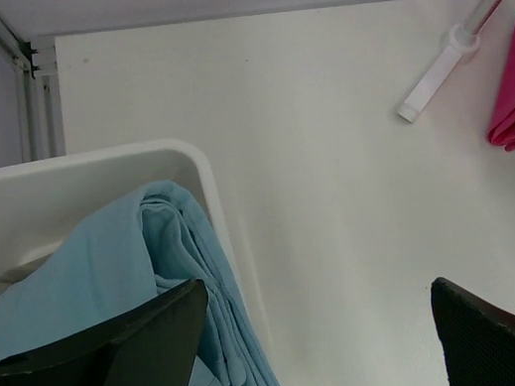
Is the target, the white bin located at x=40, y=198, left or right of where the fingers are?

left

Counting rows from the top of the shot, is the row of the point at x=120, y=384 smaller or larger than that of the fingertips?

larger

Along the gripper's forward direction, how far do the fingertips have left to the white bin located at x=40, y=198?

18.8 centimeters

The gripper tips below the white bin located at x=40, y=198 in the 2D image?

yes

